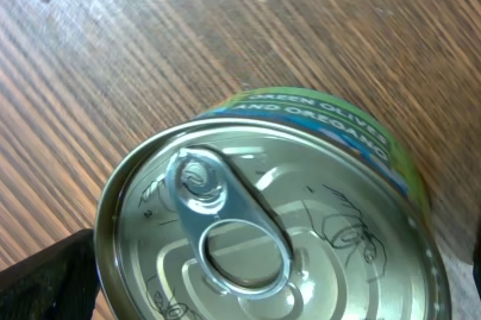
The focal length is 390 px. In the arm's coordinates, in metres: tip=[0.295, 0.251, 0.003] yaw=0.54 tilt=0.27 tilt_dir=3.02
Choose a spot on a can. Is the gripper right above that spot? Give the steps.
Can: pixel (262, 227)
Where the gripper would land: (288, 249)
Error right in the image ≈ -0.002 m
Error up in the image ≈ 0.016 m
Image right, in the arm's axes = (cos(yaw), sin(yaw)) = (cos(0.54), sin(0.54)) = (0.858, 0.514)
Image up, in the arm's axes = (-sin(yaw), cos(yaw)) = (-0.514, 0.858)
Move = error right * image right + error up * image up = -0.002 * (0.858, 0.514) + 0.016 * (-0.514, 0.858) = (-0.010, 0.013) m
Target = tip + move = (0.295, 0.251) + (-0.010, 0.013) = (0.285, 0.264) m
Length of the move = sqrt((-0.010)^2 + 0.013^2) = 0.016 m
Lined up (within 0.02 m)? 0.016 < 0.02, so yes
